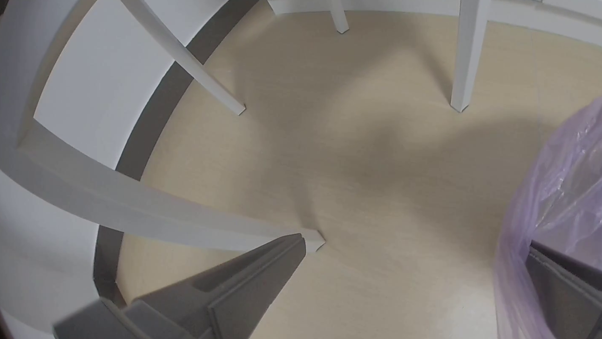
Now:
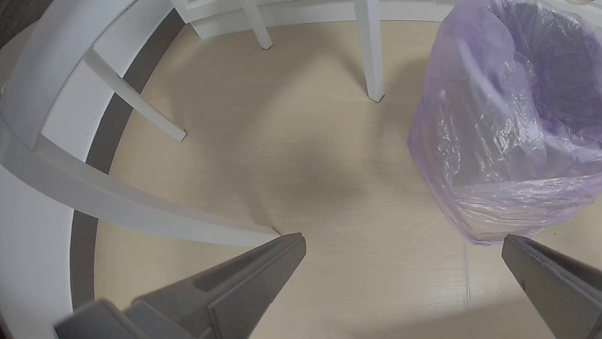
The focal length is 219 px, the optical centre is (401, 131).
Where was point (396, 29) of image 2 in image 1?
[487, 30]
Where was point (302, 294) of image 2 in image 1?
[334, 308]
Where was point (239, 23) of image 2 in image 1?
[316, 2]
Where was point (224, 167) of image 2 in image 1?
[279, 152]
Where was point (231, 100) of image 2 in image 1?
[298, 81]
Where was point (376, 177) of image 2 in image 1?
[445, 201]
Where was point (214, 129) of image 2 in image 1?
[275, 109]
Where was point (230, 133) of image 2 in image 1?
[291, 117]
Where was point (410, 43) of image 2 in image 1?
[502, 49]
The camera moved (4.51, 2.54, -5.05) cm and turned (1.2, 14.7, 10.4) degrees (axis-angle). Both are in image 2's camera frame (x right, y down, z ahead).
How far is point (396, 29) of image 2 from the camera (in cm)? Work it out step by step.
Match in image 1: (487, 30)
Lens distortion: too large to triangulate
Depth ≈ 56.6 cm
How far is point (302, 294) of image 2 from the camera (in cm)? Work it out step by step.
Match in image 1: (334, 308)
Lens distortion: too large to triangulate
Depth ≈ 27.3 cm
